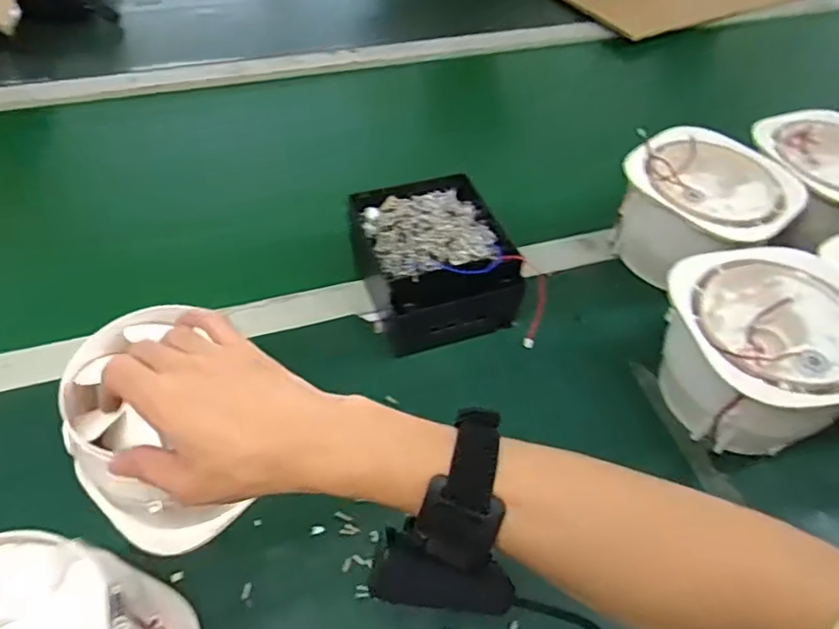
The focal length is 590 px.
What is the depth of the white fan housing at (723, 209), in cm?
56.6
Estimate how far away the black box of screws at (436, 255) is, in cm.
53.4
